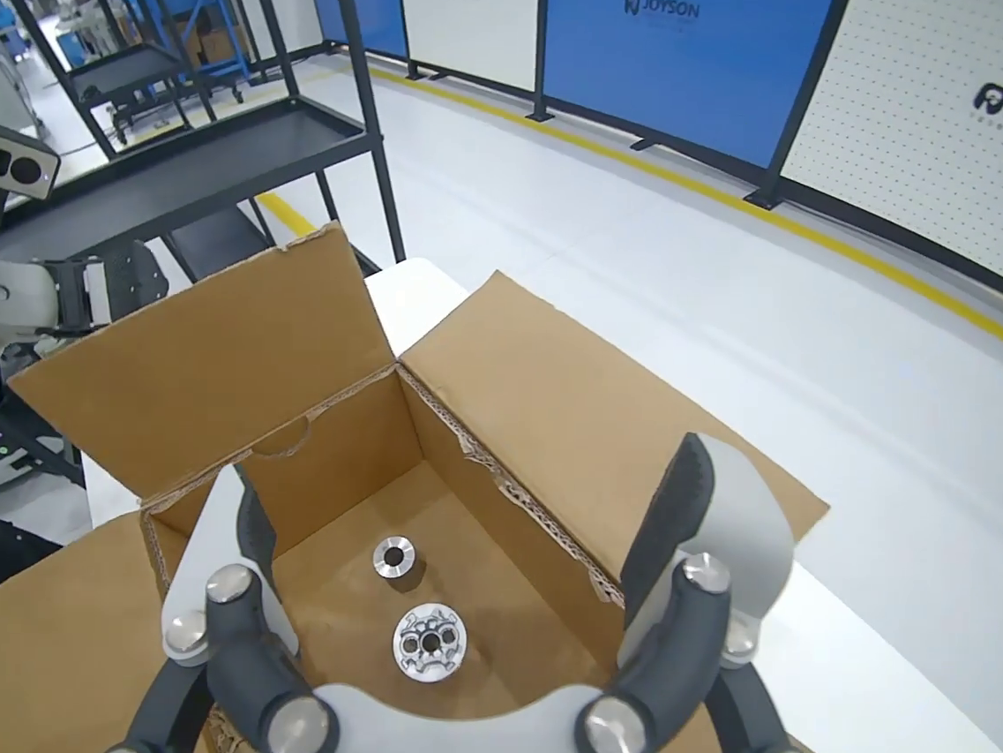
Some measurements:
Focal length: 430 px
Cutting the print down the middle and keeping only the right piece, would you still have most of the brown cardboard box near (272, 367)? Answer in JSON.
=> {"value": "no"}
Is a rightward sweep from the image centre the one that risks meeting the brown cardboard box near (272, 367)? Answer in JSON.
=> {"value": "no"}
